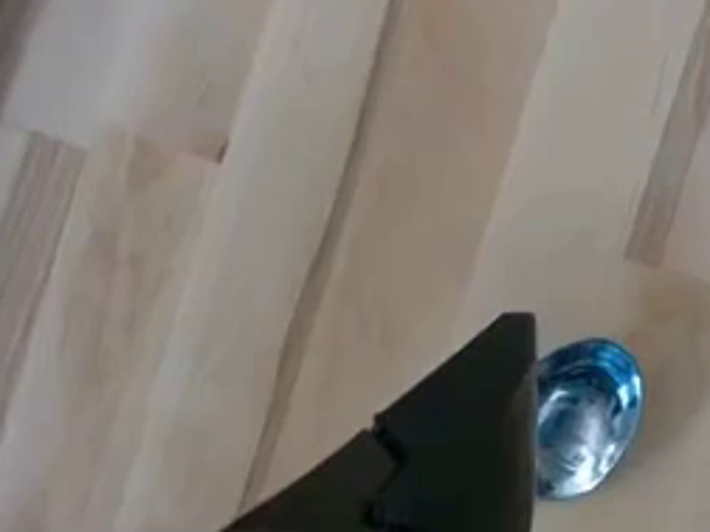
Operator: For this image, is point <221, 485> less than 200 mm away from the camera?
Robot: Nope.
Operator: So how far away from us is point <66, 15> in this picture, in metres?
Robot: 0.324 m or so.
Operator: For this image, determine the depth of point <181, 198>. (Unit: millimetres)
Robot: It's roughly 317 mm from the lens.
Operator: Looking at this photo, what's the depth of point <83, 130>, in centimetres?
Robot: I'd say 32.4 cm.
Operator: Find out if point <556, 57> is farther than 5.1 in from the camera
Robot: Yep.
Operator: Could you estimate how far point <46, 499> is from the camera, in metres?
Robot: Around 0.335 m.
